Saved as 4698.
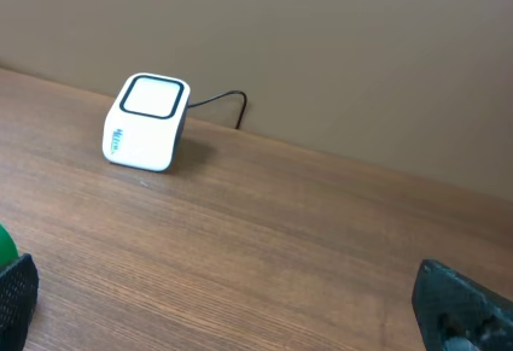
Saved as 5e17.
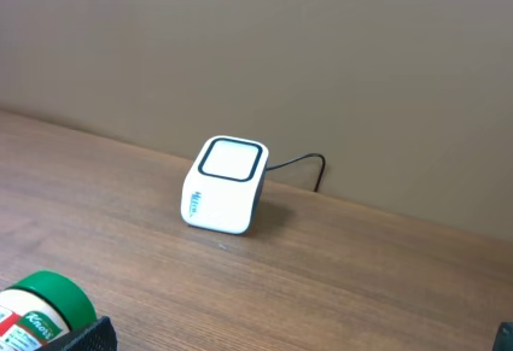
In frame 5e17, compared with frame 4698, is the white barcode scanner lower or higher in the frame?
lower
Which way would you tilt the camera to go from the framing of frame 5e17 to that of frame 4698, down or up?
down
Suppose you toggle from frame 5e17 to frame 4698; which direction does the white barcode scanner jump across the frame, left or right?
left
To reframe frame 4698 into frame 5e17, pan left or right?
left
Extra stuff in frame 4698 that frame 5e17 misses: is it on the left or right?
right
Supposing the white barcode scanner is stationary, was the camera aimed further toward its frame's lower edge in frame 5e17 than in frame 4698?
no
